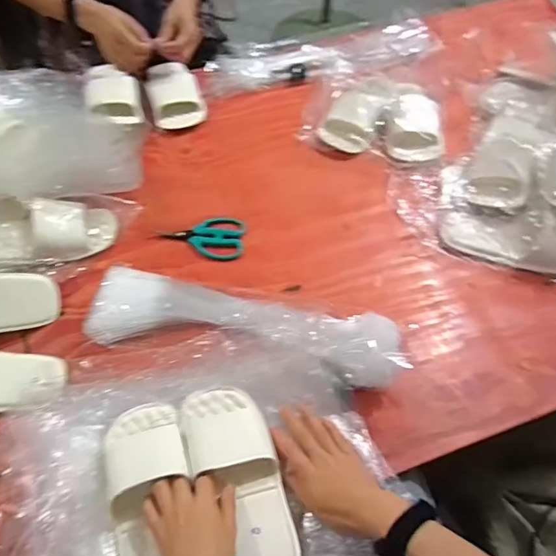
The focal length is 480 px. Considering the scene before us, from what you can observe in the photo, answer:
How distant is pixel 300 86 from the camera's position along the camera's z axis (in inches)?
40.45

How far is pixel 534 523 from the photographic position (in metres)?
0.70

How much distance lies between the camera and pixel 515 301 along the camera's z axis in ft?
2.41

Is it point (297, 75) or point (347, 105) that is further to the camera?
point (297, 75)

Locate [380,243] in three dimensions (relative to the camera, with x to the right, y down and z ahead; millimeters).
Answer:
(158, -52, 776)

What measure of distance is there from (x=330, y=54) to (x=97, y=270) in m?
0.66

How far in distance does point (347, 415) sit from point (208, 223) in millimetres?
383

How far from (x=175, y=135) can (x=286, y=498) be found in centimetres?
68.2

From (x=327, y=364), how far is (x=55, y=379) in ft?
1.15

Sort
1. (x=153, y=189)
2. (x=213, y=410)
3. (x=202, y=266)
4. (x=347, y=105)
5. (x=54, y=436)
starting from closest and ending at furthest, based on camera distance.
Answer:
(x=54, y=436)
(x=213, y=410)
(x=202, y=266)
(x=153, y=189)
(x=347, y=105)

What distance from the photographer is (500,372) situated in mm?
662

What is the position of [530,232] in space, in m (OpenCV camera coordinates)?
(0.379, -0.065, 0.764)

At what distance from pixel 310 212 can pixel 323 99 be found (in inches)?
9.95

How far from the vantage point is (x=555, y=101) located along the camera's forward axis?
896 mm

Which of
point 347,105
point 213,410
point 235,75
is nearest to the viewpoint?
point 213,410

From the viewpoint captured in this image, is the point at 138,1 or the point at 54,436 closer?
the point at 54,436

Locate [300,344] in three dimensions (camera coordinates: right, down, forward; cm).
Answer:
(2.8, 8.7, 62.1)

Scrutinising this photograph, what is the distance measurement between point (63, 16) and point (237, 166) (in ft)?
1.49

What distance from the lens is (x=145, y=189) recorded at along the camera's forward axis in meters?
0.81

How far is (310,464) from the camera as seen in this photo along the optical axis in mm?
534

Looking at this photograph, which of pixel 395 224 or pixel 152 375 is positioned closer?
pixel 152 375

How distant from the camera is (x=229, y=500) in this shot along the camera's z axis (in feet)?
1.62

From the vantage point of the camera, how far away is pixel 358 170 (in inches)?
34.22
